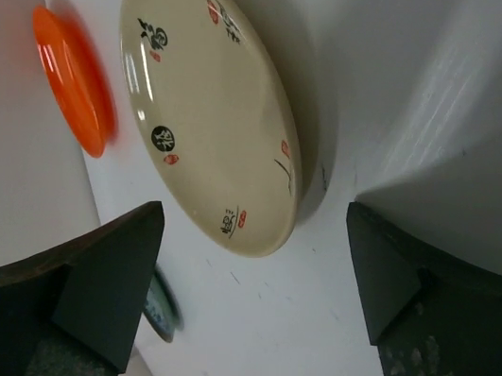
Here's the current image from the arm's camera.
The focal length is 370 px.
How far ahead, along the approach direction, is the plate seen at (213,112) from the gripper fingers?
=> 62 millimetres
Quick one: lateral offset from the jaws to the plate seen at (213,112)?
=> left by 23 millimetres
